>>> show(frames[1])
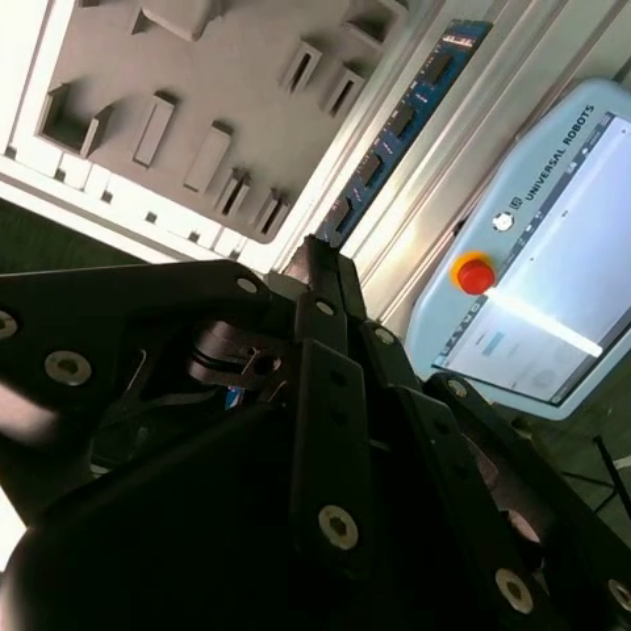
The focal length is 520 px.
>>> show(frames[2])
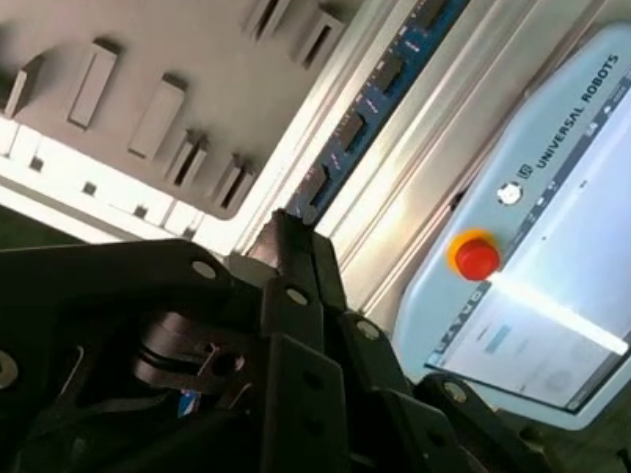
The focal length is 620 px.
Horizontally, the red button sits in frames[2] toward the right.
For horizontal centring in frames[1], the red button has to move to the left.
